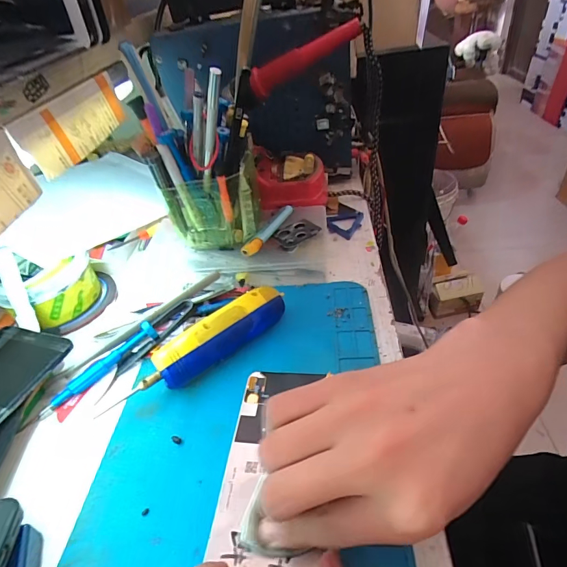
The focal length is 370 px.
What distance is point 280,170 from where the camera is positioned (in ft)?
1.509

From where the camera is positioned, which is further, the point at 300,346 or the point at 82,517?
the point at 300,346

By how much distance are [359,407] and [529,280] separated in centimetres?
25.3

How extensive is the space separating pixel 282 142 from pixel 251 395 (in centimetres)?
37.0

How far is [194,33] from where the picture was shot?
39.2 cm

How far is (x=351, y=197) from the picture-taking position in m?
0.495

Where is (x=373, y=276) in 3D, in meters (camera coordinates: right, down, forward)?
(0.090, -0.007, 0.375)

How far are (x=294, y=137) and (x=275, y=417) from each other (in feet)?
1.374

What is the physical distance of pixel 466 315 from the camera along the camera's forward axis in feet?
4.776

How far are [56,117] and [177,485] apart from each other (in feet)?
0.927

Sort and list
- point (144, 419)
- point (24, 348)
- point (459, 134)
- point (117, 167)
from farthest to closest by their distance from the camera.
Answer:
point (459, 134)
point (117, 167)
point (24, 348)
point (144, 419)

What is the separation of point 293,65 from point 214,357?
308 mm

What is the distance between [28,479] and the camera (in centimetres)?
26.0

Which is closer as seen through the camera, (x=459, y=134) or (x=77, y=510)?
(x=77, y=510)

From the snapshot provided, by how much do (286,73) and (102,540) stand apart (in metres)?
0.430

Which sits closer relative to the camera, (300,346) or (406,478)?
(406,478)

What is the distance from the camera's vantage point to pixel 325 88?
0.447 metres

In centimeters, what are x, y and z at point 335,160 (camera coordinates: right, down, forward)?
(7.9, -18.9, 56.9)

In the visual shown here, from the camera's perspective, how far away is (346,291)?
359 mm

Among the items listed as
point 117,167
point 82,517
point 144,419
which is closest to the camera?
point 82,517

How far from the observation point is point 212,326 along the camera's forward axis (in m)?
0.294

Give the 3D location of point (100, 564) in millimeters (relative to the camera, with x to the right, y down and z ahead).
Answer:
(-102, 157, 210)

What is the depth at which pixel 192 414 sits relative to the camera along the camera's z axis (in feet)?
0.898
